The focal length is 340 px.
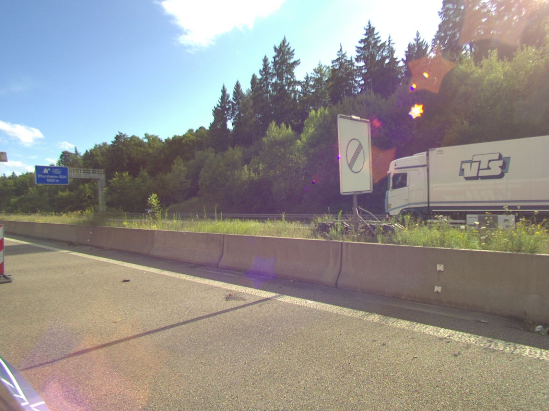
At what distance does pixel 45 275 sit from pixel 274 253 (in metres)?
5.31

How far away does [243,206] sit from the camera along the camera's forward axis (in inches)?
1519

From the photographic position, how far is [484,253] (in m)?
4.86

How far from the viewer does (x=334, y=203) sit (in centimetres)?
3254

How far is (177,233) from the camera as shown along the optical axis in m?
10.2

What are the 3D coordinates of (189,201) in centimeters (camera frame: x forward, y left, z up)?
(5591, 1377, 67)

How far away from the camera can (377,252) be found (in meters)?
5.90

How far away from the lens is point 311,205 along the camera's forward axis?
34329mm

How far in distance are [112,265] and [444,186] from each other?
1406 centimetres

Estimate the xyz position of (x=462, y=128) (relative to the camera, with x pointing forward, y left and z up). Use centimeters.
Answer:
(2273, -1261, 501)

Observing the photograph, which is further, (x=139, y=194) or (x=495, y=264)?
(x=139, y=194)

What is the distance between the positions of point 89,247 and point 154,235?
5121 millimetres

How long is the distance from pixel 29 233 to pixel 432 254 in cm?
2325

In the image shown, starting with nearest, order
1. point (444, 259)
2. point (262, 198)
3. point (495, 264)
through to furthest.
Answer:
1. point (495, 264)
2. point (444, 259)
3. point (262, 198)

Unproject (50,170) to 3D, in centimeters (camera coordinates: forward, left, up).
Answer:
(5803, 3747, 567)

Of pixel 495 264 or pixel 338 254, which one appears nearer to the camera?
pixel 495 264

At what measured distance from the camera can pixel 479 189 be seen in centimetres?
1475

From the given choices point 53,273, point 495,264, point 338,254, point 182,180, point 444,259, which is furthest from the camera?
point 182,180

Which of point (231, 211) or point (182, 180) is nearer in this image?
point (231, 211)

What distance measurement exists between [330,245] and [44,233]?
61.0ft

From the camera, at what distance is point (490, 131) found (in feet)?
72.1

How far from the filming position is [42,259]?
426 inches

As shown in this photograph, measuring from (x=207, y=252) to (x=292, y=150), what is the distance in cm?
2721
